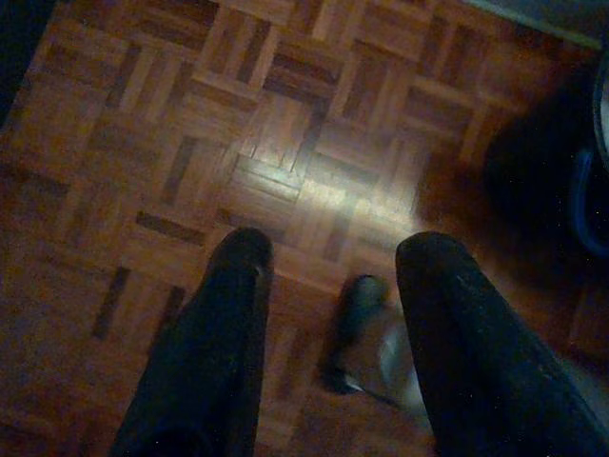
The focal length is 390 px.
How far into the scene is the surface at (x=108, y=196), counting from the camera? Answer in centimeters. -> 62 cm
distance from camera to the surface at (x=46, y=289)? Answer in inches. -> 24 in
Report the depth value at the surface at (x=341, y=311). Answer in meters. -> 0.63 m
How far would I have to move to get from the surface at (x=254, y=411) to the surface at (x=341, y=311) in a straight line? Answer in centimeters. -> 57 cm
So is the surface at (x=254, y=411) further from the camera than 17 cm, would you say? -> nope
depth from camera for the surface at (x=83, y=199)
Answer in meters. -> 0.61 m
